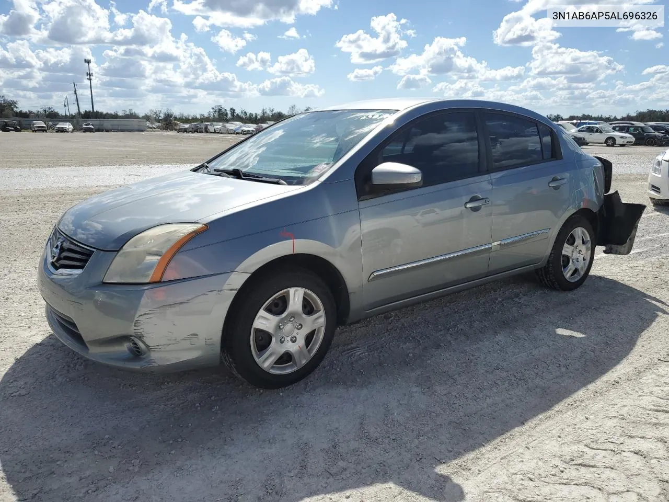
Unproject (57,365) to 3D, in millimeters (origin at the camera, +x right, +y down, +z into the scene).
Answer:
(-1783, 736, 3561)

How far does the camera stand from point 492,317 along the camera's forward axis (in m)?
4.53

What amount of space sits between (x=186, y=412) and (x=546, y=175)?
11.1ft

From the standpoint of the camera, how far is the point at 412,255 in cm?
375

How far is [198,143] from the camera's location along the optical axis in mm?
38594

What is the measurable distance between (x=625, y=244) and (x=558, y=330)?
167cm

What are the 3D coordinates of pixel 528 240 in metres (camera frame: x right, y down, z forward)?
(1.61, -0.09, 4.57)

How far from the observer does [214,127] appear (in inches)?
2753

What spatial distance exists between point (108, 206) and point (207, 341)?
3.90 ft

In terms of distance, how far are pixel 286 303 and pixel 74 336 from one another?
4.00 ft

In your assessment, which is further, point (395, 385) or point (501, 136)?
point (501, 136)

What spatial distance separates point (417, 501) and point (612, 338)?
2461 mm

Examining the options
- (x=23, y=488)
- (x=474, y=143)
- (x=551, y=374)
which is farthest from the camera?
(x=474, y=143)

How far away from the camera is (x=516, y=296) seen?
16.5 feet

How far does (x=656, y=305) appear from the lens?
190 inches

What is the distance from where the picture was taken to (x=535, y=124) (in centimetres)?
477

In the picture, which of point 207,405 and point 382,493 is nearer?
point 382,493

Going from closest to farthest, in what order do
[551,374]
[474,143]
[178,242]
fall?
[178,242], [551,374], [474,143]

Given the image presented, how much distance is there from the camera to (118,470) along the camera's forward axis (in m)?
2.59

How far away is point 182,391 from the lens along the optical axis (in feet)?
10.9

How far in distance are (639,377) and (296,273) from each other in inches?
90.1

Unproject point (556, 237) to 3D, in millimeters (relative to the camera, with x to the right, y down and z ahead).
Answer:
(1952, -117, 4863)
